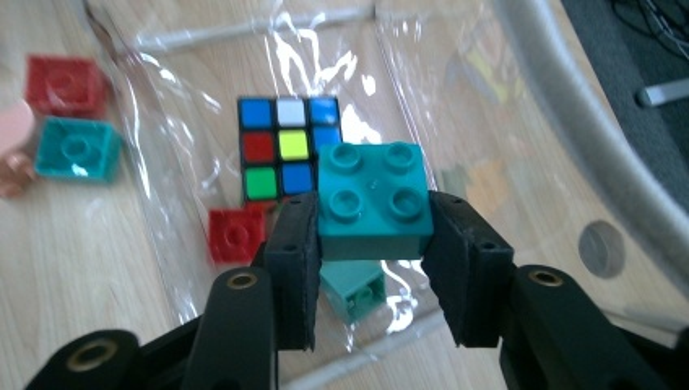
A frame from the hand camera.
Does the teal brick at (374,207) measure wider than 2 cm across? Yep
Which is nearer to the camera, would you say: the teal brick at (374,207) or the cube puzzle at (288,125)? The teal brick
